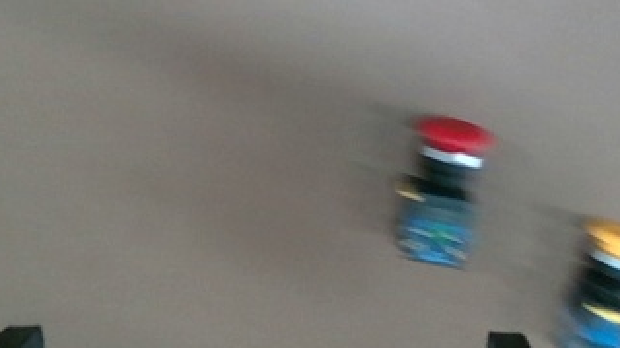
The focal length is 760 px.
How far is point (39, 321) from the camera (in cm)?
46.1
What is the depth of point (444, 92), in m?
0.431
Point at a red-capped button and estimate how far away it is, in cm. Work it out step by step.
Location: (444, 133)
Endpoints: (416, 129), (492, 141)
Size in pixels = √((492 - 416)² + (141 - 129)²) = 77 px
True size ≈ 4.4 cm
Distance = focal length × true size / size in pixels = 760 × 4.4 / 77 = 43.4 cm
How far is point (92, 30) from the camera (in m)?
0.431
